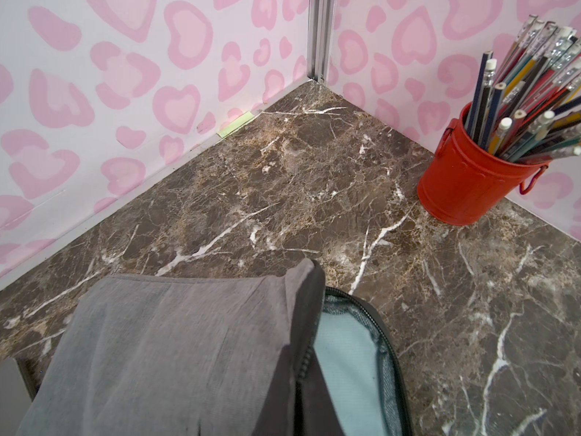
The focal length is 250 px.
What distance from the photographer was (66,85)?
0.903 ft

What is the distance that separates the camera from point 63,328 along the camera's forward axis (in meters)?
0.29

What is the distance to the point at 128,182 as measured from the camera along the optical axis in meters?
0.39

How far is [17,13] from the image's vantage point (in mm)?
225

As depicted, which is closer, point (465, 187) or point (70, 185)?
point (465, 187)

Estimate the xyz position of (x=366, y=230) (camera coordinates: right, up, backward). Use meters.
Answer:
(0.103, -0.016, -0.332)

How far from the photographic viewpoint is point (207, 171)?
38.7 cm

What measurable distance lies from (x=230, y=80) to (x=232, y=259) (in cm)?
28.0

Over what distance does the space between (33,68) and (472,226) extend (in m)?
0.53

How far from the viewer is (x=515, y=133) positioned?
208 mm

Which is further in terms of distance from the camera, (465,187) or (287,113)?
(287,113)

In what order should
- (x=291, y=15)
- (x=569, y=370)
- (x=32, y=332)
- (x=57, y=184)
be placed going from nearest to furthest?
(x=569, y=370), (x=32, y=332), (x=57, y=184), (x=291, y=15)

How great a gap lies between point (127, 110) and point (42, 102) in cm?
8.1

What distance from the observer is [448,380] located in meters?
0.25

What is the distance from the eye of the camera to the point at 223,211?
0.35 m

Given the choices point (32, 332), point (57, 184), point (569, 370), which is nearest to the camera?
point (569, 370)

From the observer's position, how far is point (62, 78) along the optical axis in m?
0.27

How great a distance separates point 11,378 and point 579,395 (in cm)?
56.7

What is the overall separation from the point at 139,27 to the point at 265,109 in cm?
20.9

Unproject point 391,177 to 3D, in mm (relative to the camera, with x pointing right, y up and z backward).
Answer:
(154, 58, -373)

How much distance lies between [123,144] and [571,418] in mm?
589

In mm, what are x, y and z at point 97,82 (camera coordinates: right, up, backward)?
(-223, 147, -292)

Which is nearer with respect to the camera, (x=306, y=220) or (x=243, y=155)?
(x=306, y=220)
